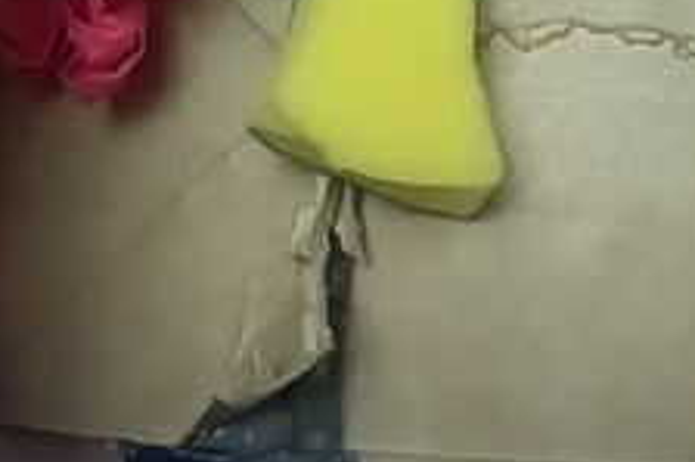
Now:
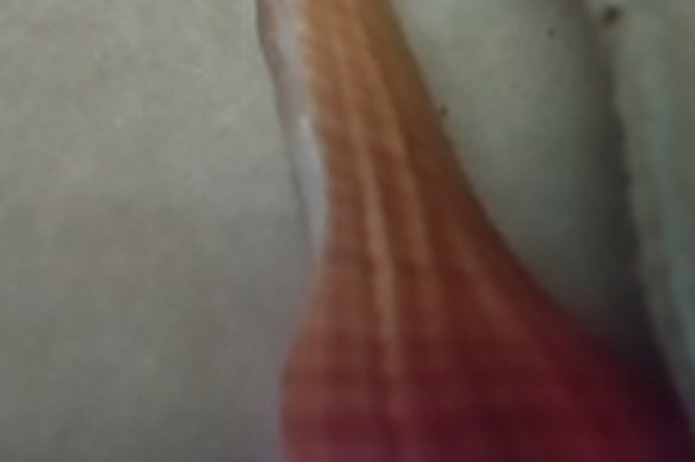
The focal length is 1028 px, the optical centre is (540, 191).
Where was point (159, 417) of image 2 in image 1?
out of view
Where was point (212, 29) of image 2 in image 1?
out of view
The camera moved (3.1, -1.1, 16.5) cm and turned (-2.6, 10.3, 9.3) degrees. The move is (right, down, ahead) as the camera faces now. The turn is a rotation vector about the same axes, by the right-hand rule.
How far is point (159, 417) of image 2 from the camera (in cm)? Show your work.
Same point in image 1: out of view, so can't triangulate
Estimated depth ≈ 6.2 cm
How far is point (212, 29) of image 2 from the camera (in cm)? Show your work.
Same point in image 1: out of view, so can't triangulate
Estimated depth ≈ 6.2 cm
